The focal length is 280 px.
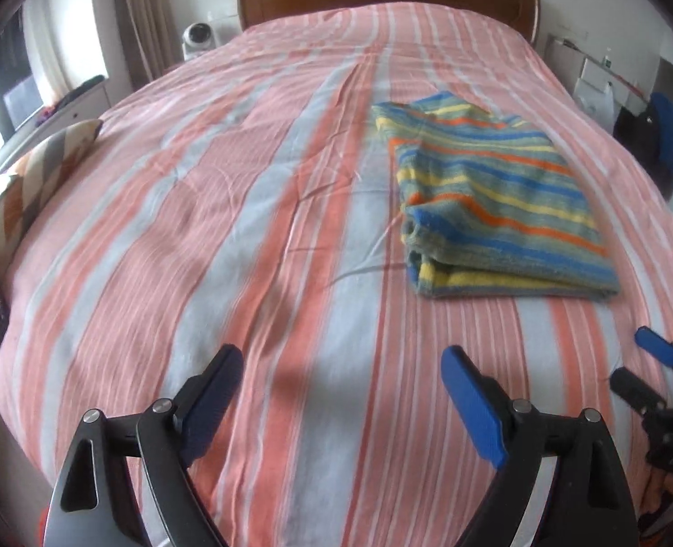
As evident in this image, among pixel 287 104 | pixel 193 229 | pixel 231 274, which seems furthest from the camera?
pixel 287 104

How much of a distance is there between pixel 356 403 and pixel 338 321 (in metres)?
0.044

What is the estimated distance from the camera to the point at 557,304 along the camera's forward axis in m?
0.141

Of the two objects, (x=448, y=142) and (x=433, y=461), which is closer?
(x=433, y=461)

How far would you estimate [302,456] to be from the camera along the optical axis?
0.103 metres

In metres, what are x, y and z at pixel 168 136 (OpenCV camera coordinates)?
(-0.227, -0.183, 0.288)

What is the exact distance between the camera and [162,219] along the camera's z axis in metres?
0.192

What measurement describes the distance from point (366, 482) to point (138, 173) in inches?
13.58

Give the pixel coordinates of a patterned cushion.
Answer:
(50, 164)

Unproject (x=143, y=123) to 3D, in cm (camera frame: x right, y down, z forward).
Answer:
(-33.7, -25.8, 33.9)

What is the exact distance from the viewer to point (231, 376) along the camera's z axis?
0.097 metres

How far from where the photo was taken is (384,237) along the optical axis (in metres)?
0.175

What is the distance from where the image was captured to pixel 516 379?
0.117m

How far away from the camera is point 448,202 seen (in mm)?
152

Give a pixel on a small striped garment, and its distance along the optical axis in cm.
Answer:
[492,200], 17.0 cm

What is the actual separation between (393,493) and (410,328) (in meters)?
0.084

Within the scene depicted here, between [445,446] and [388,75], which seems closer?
[445,446]

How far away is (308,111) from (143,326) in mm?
288

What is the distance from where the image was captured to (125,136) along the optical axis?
0.319 metres
